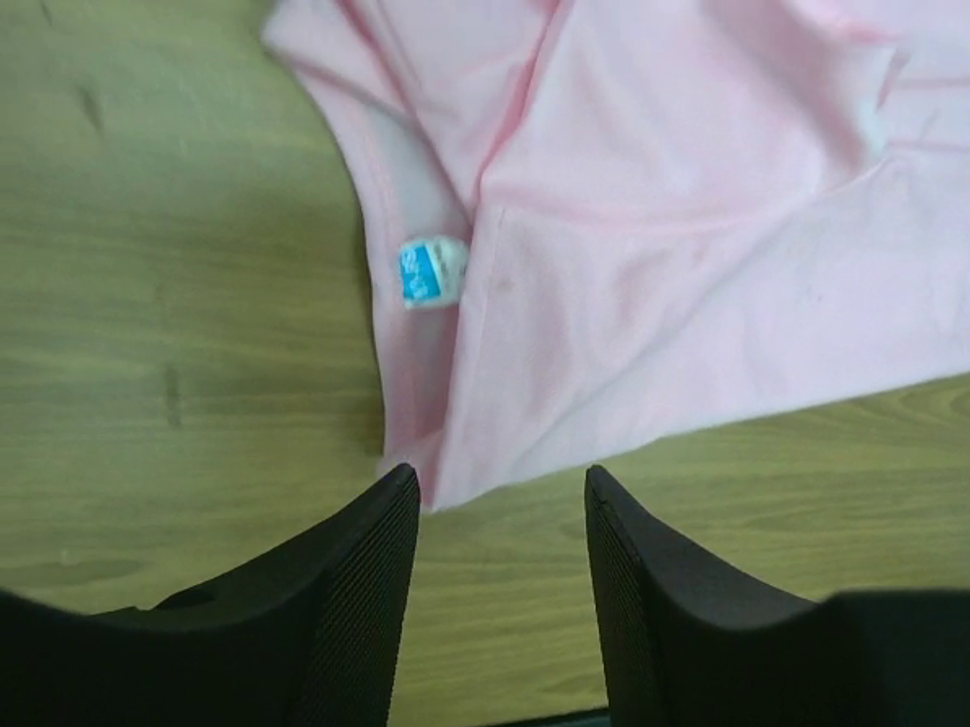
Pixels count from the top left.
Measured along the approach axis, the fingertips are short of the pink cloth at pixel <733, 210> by 0.150 metres.
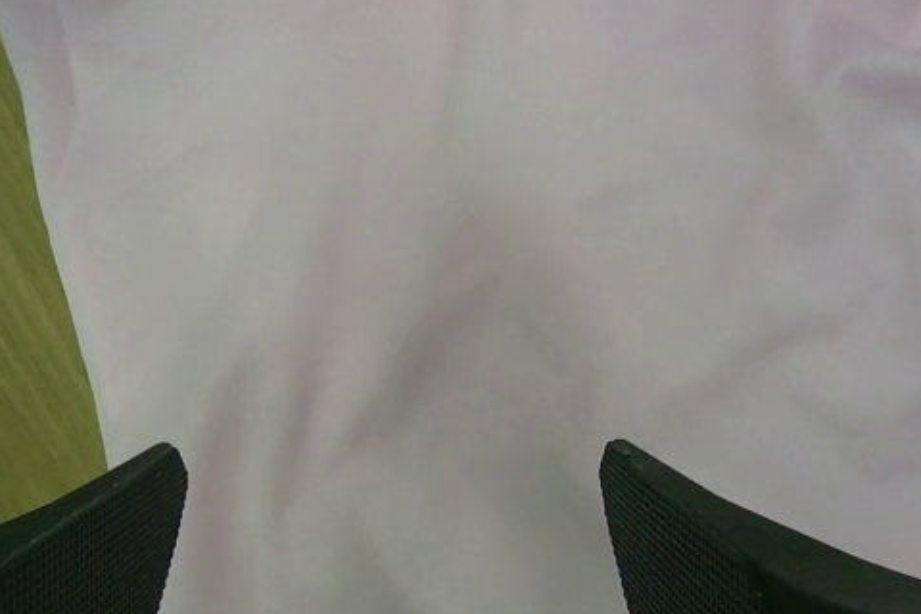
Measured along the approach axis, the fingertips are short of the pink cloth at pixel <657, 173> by 0.108 metres.
